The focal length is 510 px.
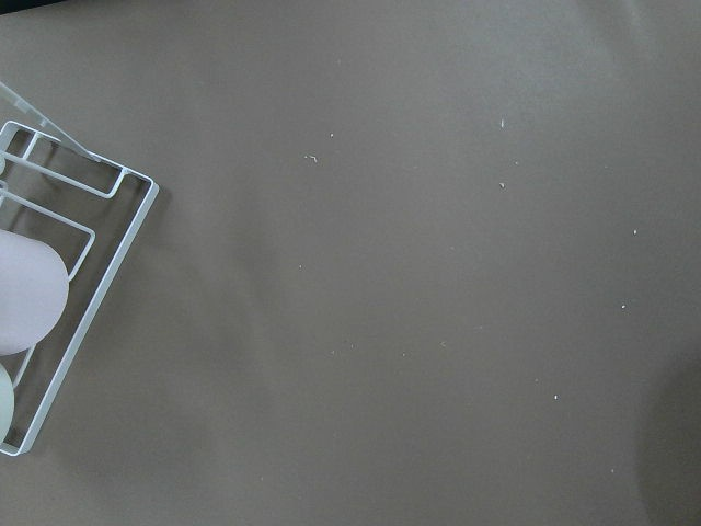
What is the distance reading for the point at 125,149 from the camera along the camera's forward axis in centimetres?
41.5

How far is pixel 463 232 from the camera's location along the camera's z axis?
16.46 inches

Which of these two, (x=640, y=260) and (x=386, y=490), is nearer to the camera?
(x=386, y=490)

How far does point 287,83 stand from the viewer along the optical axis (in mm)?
432

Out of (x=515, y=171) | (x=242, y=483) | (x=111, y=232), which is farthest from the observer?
(x=515, y=171)

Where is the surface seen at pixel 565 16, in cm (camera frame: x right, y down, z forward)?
(19.3, -22.3, 45.6)

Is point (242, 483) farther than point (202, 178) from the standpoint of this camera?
No

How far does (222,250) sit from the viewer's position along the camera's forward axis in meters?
0.406

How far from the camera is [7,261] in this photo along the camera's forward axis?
0.907 feet

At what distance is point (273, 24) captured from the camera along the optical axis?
0.440 m

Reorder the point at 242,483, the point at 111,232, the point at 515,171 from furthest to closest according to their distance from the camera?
1. the point at 515,171
2. the point at 111,232
3. the point at 242,483

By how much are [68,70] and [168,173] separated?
125 mm

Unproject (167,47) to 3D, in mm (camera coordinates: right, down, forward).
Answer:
(-156, -185, 432)

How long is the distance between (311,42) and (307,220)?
15.8 cm

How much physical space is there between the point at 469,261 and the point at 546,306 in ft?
0.234

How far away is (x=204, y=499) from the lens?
375 millimetres

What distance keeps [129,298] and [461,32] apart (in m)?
0.358

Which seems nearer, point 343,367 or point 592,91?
point 343,367

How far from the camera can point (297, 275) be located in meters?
0.406

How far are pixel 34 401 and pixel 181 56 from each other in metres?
0.298

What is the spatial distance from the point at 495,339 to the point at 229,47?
0.329 m

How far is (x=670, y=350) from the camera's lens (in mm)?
411

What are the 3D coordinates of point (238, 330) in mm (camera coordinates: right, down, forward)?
(-88, 50, 396)
